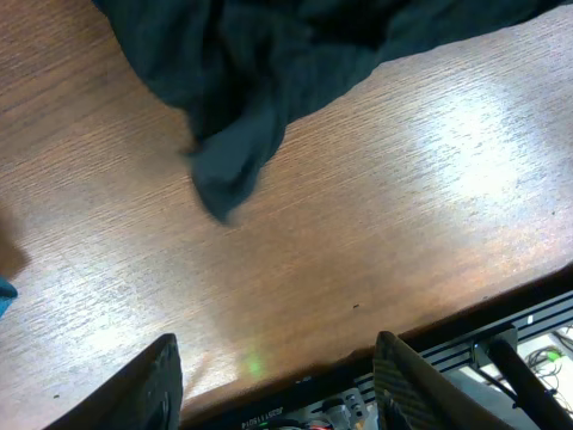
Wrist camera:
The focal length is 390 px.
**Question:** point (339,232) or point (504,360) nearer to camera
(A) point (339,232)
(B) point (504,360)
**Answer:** A

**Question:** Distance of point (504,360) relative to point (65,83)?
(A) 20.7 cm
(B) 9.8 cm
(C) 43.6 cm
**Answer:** C

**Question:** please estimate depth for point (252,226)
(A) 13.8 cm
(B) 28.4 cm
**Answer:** B

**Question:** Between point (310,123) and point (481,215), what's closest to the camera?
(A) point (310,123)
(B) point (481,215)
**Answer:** A

